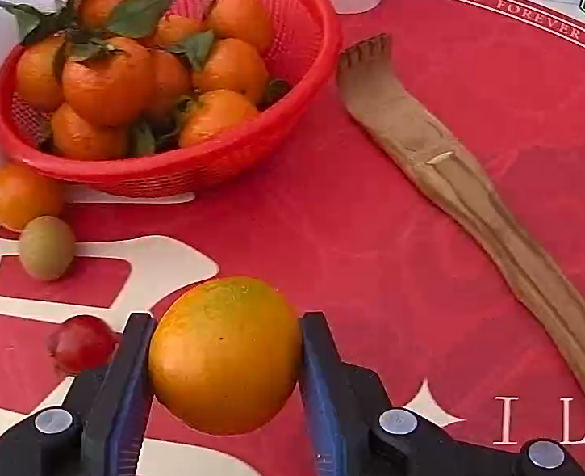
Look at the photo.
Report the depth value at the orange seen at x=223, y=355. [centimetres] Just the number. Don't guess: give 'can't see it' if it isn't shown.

9.7

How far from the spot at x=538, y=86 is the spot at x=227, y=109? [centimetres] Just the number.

18.2

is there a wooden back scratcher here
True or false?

True.

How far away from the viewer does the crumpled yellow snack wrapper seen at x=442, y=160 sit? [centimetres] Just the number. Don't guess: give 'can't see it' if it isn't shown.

can't see it

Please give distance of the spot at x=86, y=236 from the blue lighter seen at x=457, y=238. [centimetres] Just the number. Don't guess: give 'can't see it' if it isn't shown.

can't see it

